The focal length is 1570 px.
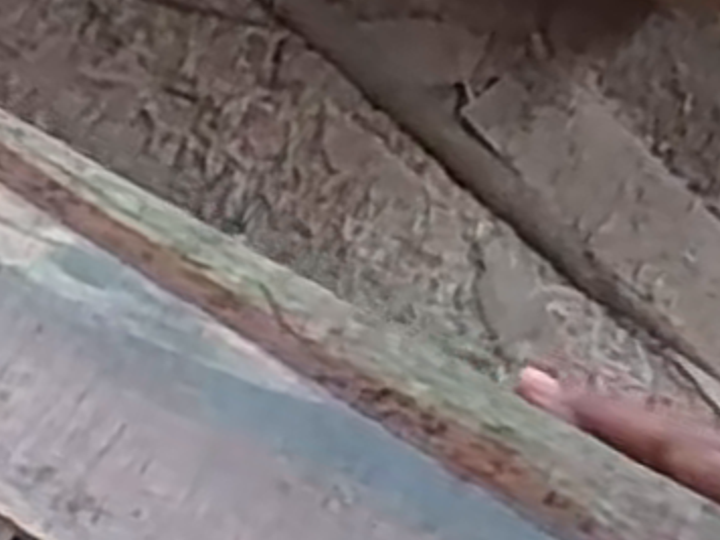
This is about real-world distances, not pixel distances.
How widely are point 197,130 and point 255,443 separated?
1.215 meters

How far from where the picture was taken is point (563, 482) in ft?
1.799

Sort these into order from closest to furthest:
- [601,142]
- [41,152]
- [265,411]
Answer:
[265,411]
[41,152]
[601,142]

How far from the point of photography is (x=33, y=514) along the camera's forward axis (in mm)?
567

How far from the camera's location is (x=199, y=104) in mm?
1771

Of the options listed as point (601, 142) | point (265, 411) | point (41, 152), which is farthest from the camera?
point (601, 142)

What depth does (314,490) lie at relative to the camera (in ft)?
1.819

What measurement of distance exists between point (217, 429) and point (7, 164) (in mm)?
141

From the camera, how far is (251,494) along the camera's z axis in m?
0.559

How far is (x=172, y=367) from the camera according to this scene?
584 mm

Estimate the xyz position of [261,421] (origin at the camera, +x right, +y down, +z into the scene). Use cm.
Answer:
(-3.4, 5.4, 56.9)

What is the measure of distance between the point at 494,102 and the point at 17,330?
1176 millimetres

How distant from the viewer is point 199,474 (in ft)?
1.858

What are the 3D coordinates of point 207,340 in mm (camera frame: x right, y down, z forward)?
(-55, 26, 586)

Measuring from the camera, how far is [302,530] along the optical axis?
55.1cm

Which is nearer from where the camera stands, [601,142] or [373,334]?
[373,334]

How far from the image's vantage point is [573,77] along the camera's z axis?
1.697m

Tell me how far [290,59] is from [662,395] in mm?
574

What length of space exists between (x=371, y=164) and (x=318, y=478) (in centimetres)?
117.1

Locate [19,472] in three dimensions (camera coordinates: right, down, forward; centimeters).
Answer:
(-11.8, 7.1, 57.6)

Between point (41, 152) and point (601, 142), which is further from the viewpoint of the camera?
point (601, 142)

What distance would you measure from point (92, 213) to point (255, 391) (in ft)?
0.325
